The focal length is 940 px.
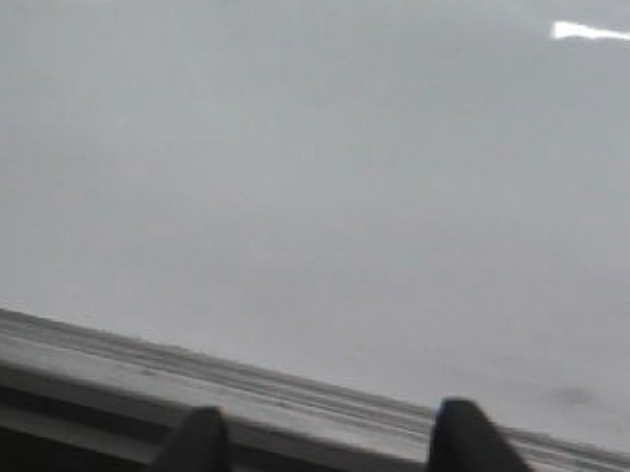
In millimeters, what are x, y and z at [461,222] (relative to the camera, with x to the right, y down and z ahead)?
(44, -4, 282)

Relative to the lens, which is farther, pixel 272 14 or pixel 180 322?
pixel 180 322

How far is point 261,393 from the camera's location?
0.309 metres

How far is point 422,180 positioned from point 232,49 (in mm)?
72

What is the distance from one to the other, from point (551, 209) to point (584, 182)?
0.040 feet

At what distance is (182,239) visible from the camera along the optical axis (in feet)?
1.019

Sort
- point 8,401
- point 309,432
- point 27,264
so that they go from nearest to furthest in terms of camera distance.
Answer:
point 309,432 → point 27,264 → point 8,401

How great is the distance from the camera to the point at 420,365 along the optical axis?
0.295 meters

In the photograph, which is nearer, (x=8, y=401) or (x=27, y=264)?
(x=27, y=264)

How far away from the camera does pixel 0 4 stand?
0.314m

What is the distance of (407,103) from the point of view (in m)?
0.281

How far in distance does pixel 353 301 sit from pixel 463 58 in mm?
82

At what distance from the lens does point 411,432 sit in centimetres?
29.6

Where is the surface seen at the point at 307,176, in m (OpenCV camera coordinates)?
(-0.002, -0.019, 0.294)

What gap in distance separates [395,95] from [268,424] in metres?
0.114

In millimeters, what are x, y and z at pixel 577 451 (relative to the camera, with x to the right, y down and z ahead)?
(79, 65, 285)

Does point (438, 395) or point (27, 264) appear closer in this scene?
point (438, 395)

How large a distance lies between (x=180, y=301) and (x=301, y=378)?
4.8 centimetres

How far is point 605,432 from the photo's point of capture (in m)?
0.282

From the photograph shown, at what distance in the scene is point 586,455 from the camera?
28.4cm

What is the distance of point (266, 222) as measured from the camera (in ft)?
0.987

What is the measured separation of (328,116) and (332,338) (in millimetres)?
71

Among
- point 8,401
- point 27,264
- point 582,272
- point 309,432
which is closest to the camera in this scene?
point 582,272
